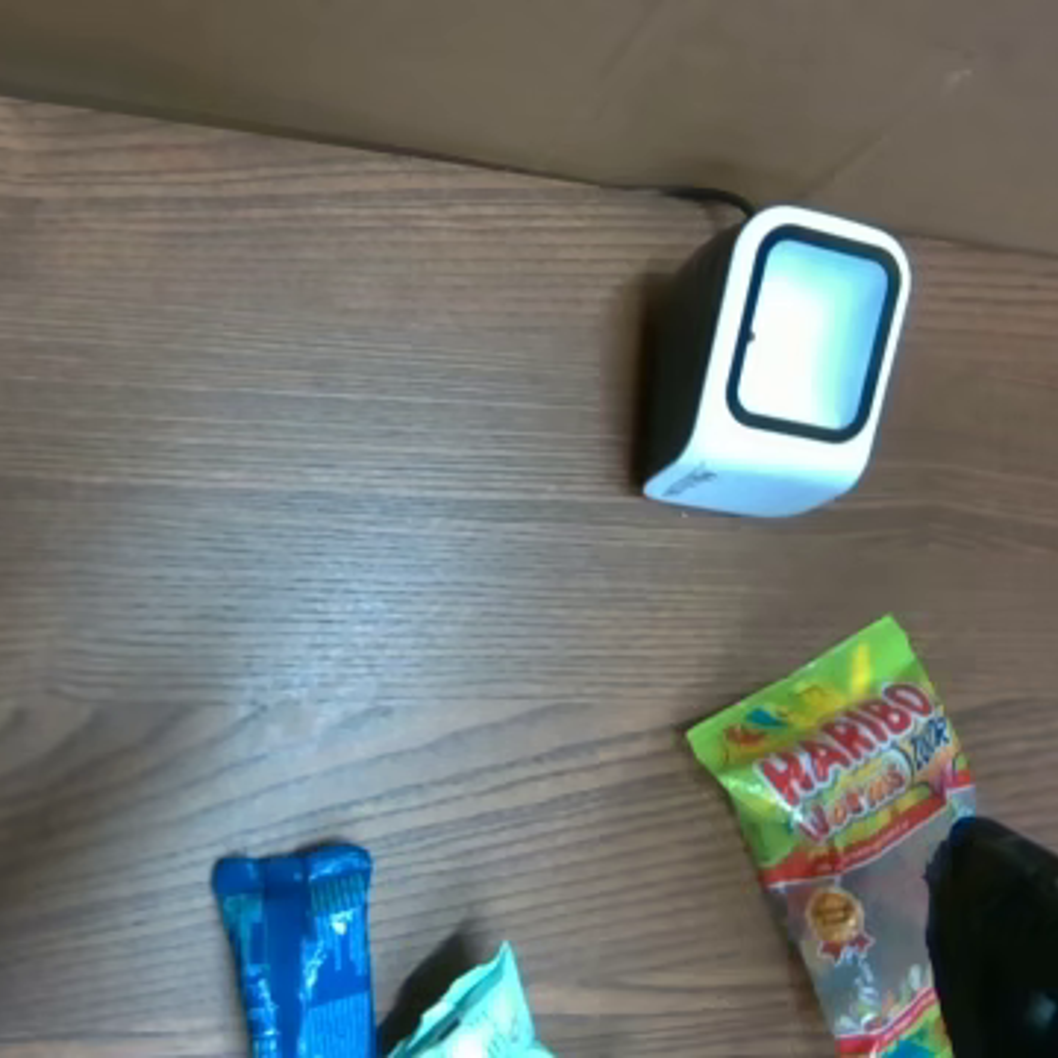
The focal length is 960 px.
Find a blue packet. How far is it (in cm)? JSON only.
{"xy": [289, 897], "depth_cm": 36.7}
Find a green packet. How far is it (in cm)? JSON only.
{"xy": [833, 753], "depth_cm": 46.3}
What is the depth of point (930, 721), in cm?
48.4
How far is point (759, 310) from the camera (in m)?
0.398
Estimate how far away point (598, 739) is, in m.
0.435
